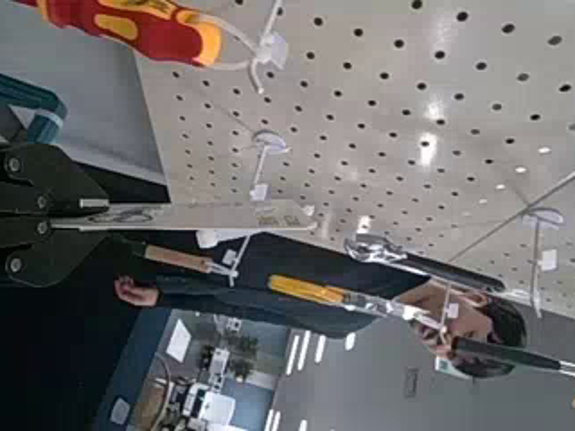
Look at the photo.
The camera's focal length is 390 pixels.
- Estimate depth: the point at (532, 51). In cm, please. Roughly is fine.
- Its depth is about 26 centimeters.
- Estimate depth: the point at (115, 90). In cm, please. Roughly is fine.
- Its depth is about 45 centimeters.
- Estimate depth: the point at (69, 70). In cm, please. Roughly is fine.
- Its depth is about 44 centimeters.
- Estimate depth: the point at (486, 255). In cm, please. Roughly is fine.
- Its depth is about 50 centimeters.
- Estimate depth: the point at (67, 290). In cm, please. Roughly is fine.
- Its depth is about 144 centimeters.
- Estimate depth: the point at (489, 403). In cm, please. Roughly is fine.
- Its depth is about 251 centimeters.
